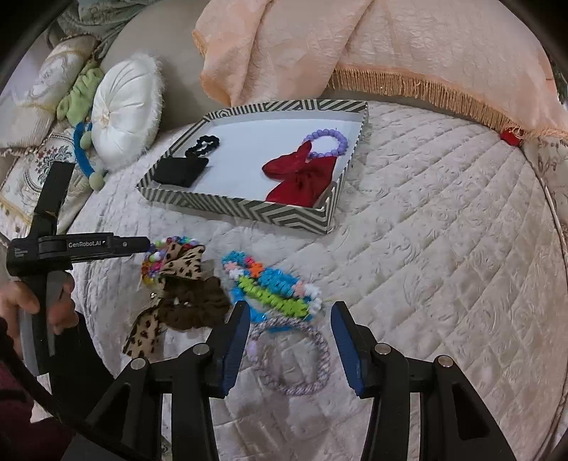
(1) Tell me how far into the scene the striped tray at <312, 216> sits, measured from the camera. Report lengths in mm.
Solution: 176
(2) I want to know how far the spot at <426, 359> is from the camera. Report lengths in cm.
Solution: 11.9
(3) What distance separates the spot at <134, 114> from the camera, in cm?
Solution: 38.7
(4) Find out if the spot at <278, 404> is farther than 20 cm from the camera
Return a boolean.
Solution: false
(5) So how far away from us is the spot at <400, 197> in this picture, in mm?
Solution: 197
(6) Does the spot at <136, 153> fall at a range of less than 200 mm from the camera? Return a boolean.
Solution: false
